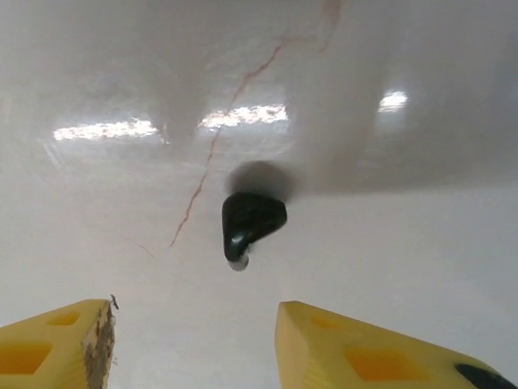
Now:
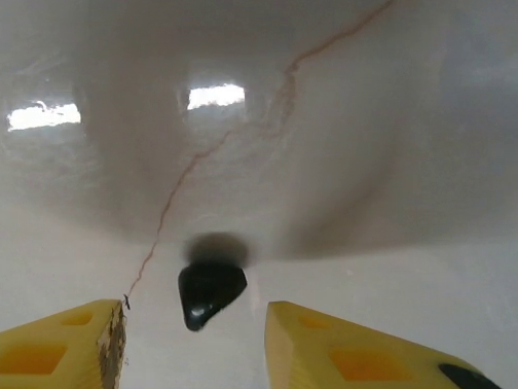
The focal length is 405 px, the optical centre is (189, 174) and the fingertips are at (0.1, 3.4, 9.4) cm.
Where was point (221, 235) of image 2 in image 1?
[265, 165]
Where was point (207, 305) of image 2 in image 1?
[246, 232]
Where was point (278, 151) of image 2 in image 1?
[324, 68]
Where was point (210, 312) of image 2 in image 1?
[249, 239]
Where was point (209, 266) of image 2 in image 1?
[251, 196]
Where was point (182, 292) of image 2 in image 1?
[224, 222]
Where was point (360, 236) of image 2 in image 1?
[407, 167]
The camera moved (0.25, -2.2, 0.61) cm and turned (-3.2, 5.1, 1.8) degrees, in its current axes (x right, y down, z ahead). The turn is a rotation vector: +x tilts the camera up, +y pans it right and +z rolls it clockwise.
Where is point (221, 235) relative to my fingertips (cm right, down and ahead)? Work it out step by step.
Match in image 1: (265, 165)
Lens distortion: small
With the camera's turn undone = (265, 165) rotated by (3.2, -5.1, -1.8) degrees = (228, 141)
Parallax in y = 141 − 235 = -94 px
Pixels from centre = 141 − 174 = -33 px
Depth = (focal length × move down − pixels from centre × move ahead) / parallax = (405 × (-2.2) − (-33) × 0.61) / (-94) = (-891 − (-20.13)) / (-94) = -870.87 / (-94) = 9.3 cm
Right of the camera = (x − centre x) × depth / focal length = (221 − 189) × 9.3 / 405 = 0.7 cm
Down from the camera = (y − centre y) × depth / focal length = (235 − 174) × 9.3 / 405 = 1.4 cm
From the fingertips = (right, down, depth) − fingertips = (0.7, 1.4, 9.3) − (0.1, 3.4, 9.4) = (0.6, -2.0, -0.1) cm
Between the fingers? no
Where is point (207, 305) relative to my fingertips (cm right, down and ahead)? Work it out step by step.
Match in image 1: (246, 232)
Lens distortion: small
With the camera's turn undone = (246, 232) rotated by (3.2, -5.1, -1.8) degrees = (211, 207)
Parallax in y = 207 − 305 = -98 px
Pixels from centre = 207 − 174 = 33 px
Depth = (focal length × move down − pixels from centre × move ahead) / parallax = (405 × (-2.2) − 33 × 0.61) / (-98) = (-891 − 20.13) / (-98) = -911.13 / (-98) = 9.3 cm
Right of the camera = (x − centre x) × depth / focal length = (207 − 189) × 9.3 / 405 = 0.4 cm
Down from the camera = (y − centre y) × depth / focal length = (305 − 174) × 9.3 / 405 = 3.0 cm
From the fingertips = (right, down, depth) − fingertips = (0.4, 3.0, 9.3) − (0.1, 3.4, 9.4) = (0.3, -0.4, -0.1) cm
Between the fingers? yes
